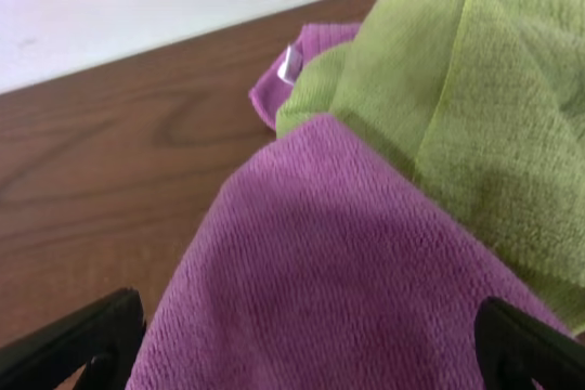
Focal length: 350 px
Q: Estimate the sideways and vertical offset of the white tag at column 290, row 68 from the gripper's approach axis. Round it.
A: 1 centimetre left and 5 centimetres up
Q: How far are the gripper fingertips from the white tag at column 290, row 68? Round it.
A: ~18 centimetres
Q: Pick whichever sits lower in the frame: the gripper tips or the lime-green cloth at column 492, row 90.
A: the gripper tips
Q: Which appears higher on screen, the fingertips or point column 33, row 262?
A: point column 33, row 262
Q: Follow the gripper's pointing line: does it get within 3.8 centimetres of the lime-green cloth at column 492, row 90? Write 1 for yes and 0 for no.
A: 0
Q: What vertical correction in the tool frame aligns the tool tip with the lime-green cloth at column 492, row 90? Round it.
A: 5 centimetres up
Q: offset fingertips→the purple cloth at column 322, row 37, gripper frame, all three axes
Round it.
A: 1 centimetre to the right, 7 centimetres up and 18 centimetres forward
